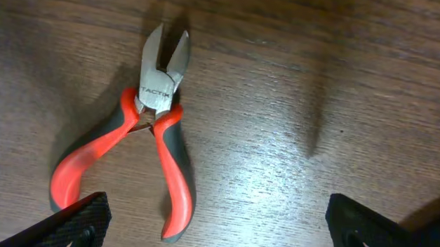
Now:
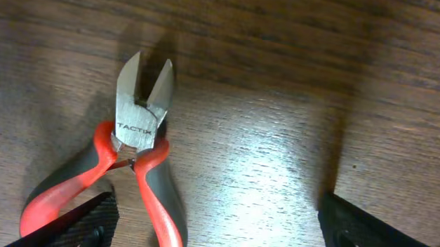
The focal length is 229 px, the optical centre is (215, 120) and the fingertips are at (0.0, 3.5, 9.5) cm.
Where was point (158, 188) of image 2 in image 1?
[173, 147]
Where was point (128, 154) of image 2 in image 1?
[146, 120]
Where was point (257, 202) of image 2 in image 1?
[258, 166]
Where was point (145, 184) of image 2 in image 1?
[162, 142]
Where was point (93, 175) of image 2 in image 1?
[118, 135]
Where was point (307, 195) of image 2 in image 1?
[302, 159]
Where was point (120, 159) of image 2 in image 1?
[140, 122]
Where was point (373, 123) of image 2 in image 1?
[357, 91]
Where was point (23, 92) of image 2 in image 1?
[59, 64]
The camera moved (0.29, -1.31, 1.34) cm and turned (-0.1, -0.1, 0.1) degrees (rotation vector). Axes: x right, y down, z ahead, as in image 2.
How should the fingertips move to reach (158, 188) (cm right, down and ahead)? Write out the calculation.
In image 1: (173, 147)
Lens distortion: small
Without the rotation = (173, 147) rotated by (0.1, 0.1, -0.1) degrees = (173, 147)
Shift in y = 147 - 188 = -41 px
Pixels from centre = 147 - 120 = 27 px
Depth = (focal length * move down - pixels from centre * move ahead) / shift = (229 * (-1.31) - 27 * 1.34) / (-41) = (-299.99 - 36.18) / (-41) = -336.17 / (-41) = 8.2 cm
Right of the camera = (x - centre x) * depth / focal length = (158 - 215) * 8.2 / 229 = -2.0 cm
Down from the camera = (y - centre y) * depth / focal length = (188 - 120) * 8.2 / 229 = 2.4 cm
Offset = (right, down, depth) - fingertips = (-2.0, 2.4, 8.2) - (0.0, 3.5, 9.5) = (-2.0, -1.1, -1.3) cm
Between the fingers? maybe
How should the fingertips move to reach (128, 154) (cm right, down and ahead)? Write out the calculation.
In image 1: (146, 120)
Lens distortion: small
Without the rotation = (146, 120) rotated by (0.1, 0.1, -0.1) degrees = (146, 120)
Shift in y = 120 - 154 = -34 px
Pixels from centre = 120 - 120 = 0 px
Depth = (focal length * move down - pixels from centre * move ahead) / shift = (229 * (-1.31) - 0 * 1.34) / (-34) = (-299.99 - 0) / (-34) = -299.99 / (-34) = 8.8 cm
Right of the camera = (x - centre x) * depth / focal length = (128 - 215) * 8.8 / 229 = -3.3 cm
Down from the camera = (y - centre y) * depth / focal length = (154 - 120) * 8.8 / 229 = 1.3 cm
Offset = (right, down, depth) - fingertips = (-3.3, 1.3, 8.8) - (0.0, 3.5, 9.5) = (-3.3, -2.2, -0.7) cm
Between the fingers? no
